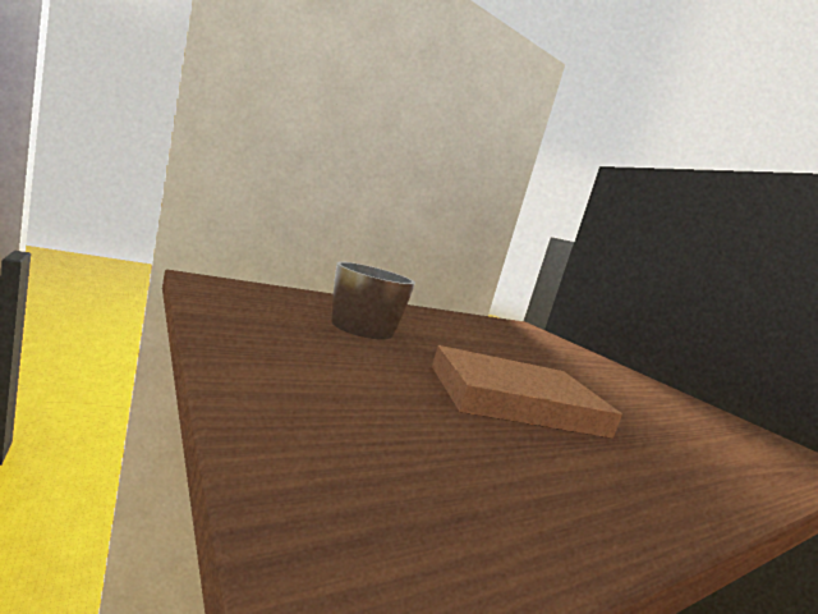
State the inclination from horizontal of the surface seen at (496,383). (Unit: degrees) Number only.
1

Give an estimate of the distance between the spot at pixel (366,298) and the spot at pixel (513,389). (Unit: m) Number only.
0.202

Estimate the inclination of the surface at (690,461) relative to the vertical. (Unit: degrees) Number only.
90

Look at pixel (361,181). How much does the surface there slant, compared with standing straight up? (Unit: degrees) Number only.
0

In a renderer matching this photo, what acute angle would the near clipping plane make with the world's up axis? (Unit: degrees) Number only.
11

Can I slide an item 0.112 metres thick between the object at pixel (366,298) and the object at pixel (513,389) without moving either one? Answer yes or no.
no

